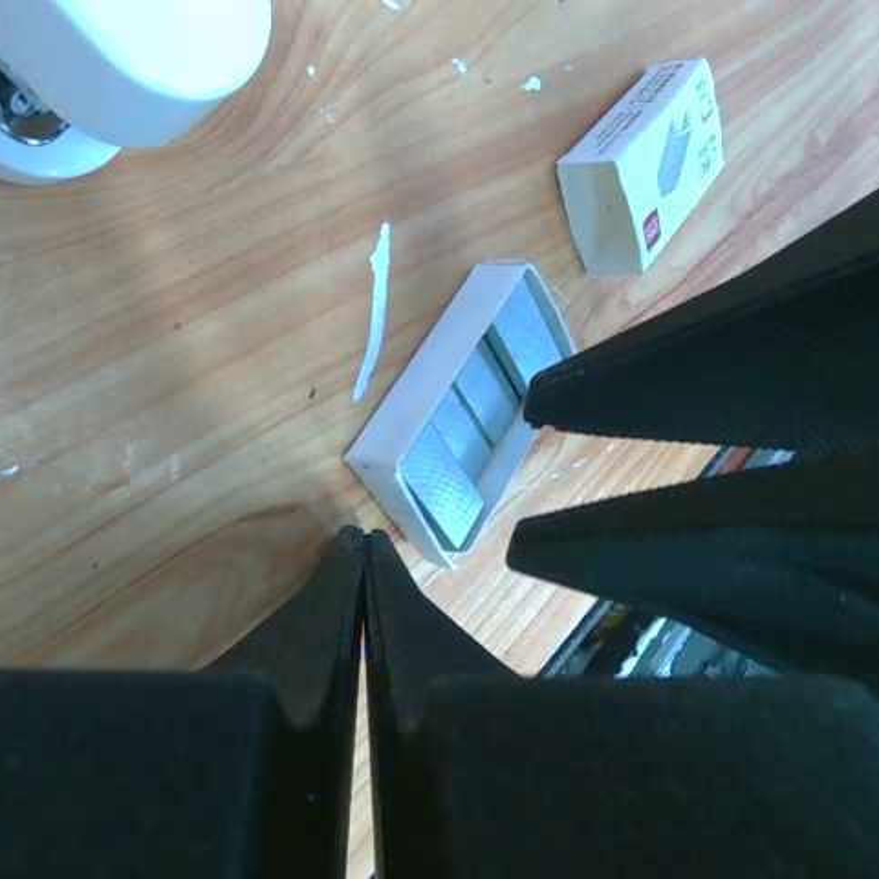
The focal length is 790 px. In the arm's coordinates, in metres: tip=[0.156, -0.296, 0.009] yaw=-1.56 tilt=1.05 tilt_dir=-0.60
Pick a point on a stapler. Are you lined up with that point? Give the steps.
Stapler: at (44, 83)
Going straight down, the gripper lands at: (359, 546)
Gap right in the picture ≈ -0.070 m
Gap up in the picture ≈ 0.059 m
Picture right, in the arm's axes = (cos(yaw), sin(yaw)) = (cos(-1.56), sin(-1.56)) = (0.011, -1.000)
Picture up, in the arm's axes = (-sin(yaw), cos(yaw)) = (1.000, 0.011)
Move = gap right × picture right + gap up × picture up = -0.070 × (0.011, -1.000) + 0.059 × (1.000, 0.011) = (0.058, 0.071) m
New position = tip + move = (0.156, -0.296) + (0.058, 0.071) = (0.214, -0.225) m
Length of the move = √(0.058² + 0.071²) = 0.092 m
Lined up (within 0.02 m)? 0.092 ≥ 0.02, so no
